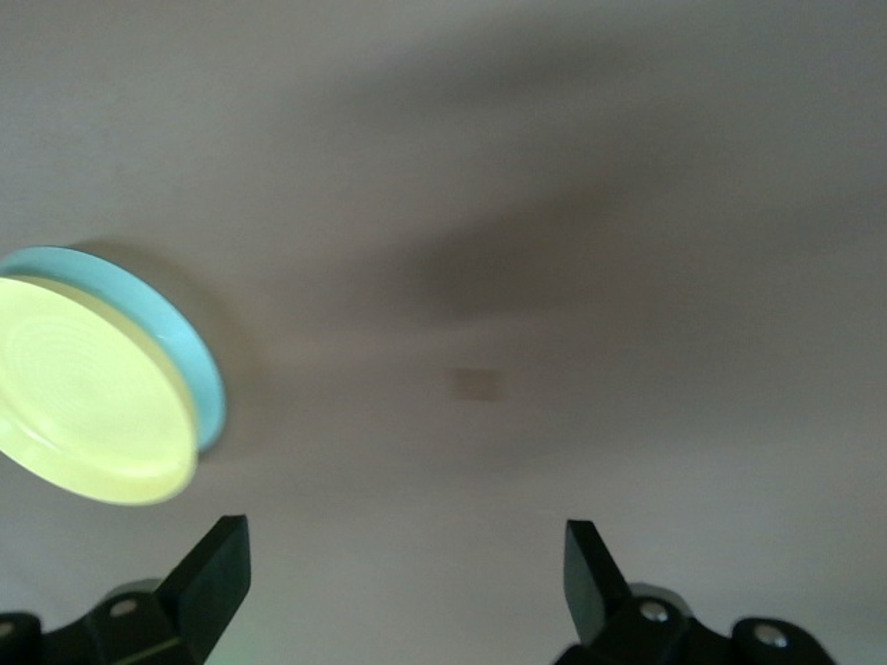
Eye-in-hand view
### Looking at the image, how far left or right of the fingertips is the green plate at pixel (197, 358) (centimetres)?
15 to the left

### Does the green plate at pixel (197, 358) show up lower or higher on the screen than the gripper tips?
higher

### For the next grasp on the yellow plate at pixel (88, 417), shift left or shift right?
left

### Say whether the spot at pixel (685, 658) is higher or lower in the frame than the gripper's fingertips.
lower

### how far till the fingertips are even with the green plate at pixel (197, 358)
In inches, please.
7

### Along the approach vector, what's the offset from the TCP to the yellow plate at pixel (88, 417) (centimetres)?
21

